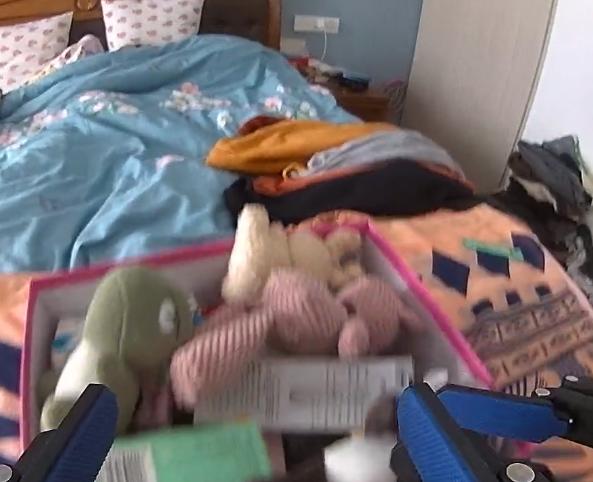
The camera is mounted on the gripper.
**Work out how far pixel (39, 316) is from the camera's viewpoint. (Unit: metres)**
0.270

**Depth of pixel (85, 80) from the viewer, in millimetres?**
1116

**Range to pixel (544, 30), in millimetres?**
1376

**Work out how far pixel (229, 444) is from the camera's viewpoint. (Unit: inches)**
8.2

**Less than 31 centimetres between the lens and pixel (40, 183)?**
no

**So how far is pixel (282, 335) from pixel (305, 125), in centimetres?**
75.5

